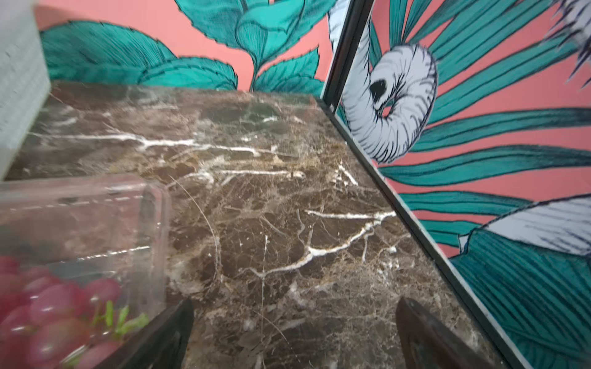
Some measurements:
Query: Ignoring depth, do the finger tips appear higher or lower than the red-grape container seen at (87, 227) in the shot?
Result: lower
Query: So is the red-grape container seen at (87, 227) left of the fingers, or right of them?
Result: left
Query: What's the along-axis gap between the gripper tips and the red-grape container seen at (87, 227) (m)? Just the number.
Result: 0.080
